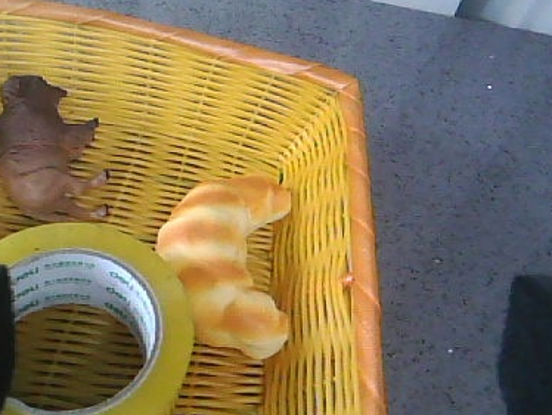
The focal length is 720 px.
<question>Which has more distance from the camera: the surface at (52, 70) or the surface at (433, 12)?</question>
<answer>the surface at (433, 12)</answer>
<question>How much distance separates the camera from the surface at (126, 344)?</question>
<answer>383 mm</answer>
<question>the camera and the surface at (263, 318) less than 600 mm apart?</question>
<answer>yes</answer>
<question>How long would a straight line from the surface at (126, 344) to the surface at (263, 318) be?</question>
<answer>74 mm</answer>
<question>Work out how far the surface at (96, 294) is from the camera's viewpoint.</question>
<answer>372 mm</answer>
